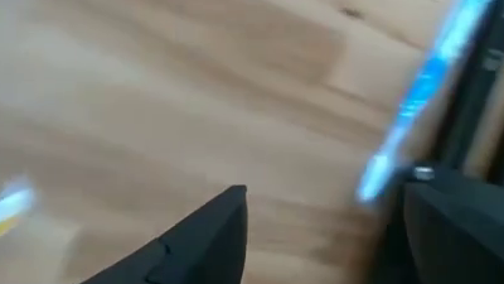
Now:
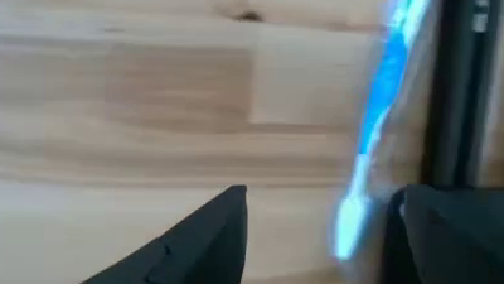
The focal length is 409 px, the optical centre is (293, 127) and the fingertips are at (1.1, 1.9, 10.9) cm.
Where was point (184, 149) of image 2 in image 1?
[277, 86]
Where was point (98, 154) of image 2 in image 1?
[221, 69]
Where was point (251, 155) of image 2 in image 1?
[319, 106]
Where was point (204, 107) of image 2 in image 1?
[300, 63]
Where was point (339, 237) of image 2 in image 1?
[362, 187]
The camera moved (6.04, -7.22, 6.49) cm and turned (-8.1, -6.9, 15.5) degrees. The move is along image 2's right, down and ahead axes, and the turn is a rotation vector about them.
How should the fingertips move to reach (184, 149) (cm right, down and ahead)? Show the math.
In image 1: (277, 86)
Lens distortion: small
With the camera's turn undone = (277, 86) rotated by (8.1, 6.9, -15.5) degrees = (307, 26)
Shift in x = 307 − 184 = 123 px
Pixels from centre = 307 − 293 = 14 px
Depth = (focal length × move right − pixels from centre × move ahead) ÷ shift = (409 × 6.04 − 14 × 6.49) ÷ 123 = (2470.36 − 90.86) ÷ 123 = 2379.5 ÷ 123 = 19.3 cm
Right of the camera = (x − centre x) × depth ÷ focal length = (184 − 293) × 19.3 ÷ 409 = -5.1 cm
Down from the camera = (y − centre y) × depth ÷ focal length = (149 − 127) × 19.3 ÷ 409 = 1.0 cm
Offset = (right, down, depth) − fingertips = (-5.1, 1.0, 19.3) − (1.1, 1.9, 10.9) = (-6.2, -0.9, 8.4) cm
If I closed now, would that point be between the fingertips? no
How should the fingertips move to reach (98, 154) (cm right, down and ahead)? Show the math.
In image 1: (221, 69)
Lens distortion: small
With the camera's turn undone = (221, 69) rotated by (8.1, 6.9, -15.5) degrees = (248, 26)
Shift in x = 248 − 98 = 150 px
Pixels from centre = 248 − 293 = -45 px
Depth = (focal length × move right − pixels from centre × move ahead) ÷ shift = (409 × 6.04 − (-45) × 6.49) ÷ 150 = (2470.36 − (-292.05)) ÷ 150 = 2762.41 ÷ 150 = 18.4 cm
Right of the camera = (x − centre x) × depth ÷ focal length = (98 − 293) × 18.4 ÷ 409 = -8.8 cm
Down from the camera = (y − centre y) × depth ÷ focal length = (154 − 127) × 18.4 ÷ 409 = 1.2 cm
Offset = (right, down, depth) − fingertips = (-8.8, 1.2, 18.4) − (1.1, 1.9, 10.9) = (-9.9, -0.7, 7.5) cm
If I closed now, would that point be between the fingertips? no
